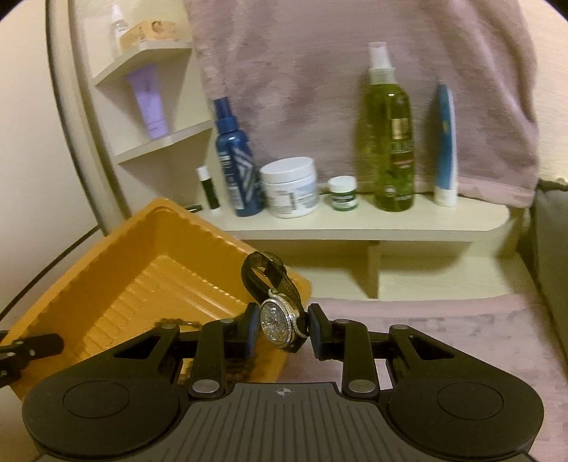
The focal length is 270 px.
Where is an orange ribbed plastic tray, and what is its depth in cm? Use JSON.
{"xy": [166, 263], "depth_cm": 30.9}
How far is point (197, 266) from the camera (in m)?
0.313
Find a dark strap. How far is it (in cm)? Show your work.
Location: (269, 263)
Edge pixels: (252, 295), (288, 276)
Size in the image = √((288 - 252)² + (295 - 276)²) = 41 px
True size ≈ 2.5 cm
Distance = focal length · true size / size in the image = 270 · 2.5 / 41 = 16.5 cm
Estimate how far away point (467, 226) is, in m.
0.222
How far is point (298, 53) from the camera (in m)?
0.246
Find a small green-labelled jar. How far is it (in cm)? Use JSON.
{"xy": [342, 186], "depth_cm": 28.6}
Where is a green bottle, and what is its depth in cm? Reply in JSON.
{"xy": [389, 114], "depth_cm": 22.4}
